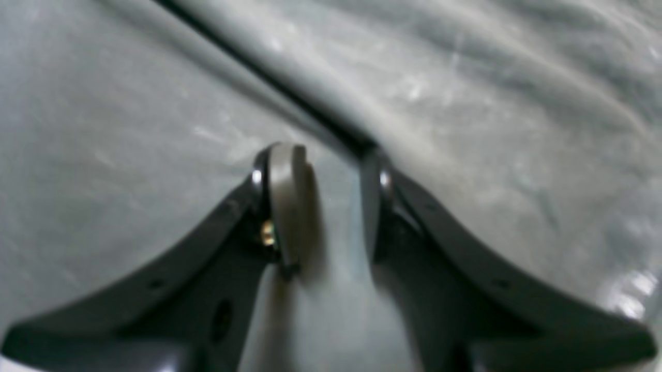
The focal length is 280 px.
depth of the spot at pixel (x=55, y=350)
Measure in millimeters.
It's about 40 mm away.
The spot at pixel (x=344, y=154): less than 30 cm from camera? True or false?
true
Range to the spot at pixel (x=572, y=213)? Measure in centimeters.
The depth is 11.7 cm.
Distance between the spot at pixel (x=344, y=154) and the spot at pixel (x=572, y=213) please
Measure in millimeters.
roughly 98 mm
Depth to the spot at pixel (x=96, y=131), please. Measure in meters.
Looks like 0.130 m.
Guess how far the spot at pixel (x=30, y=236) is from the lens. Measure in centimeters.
12.8 cm or so.
